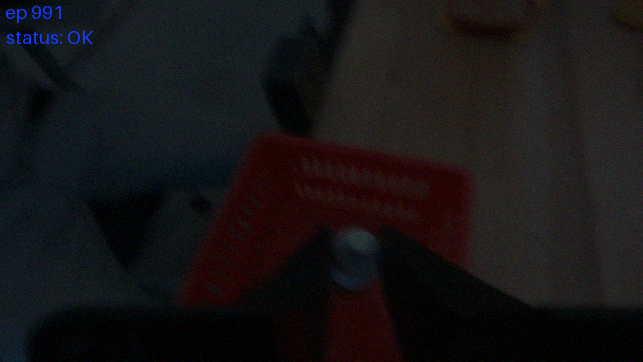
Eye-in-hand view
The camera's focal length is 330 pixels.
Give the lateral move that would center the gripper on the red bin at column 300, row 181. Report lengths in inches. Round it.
1 to the left
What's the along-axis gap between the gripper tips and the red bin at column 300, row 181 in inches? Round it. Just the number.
3
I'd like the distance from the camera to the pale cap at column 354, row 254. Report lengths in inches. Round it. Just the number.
4
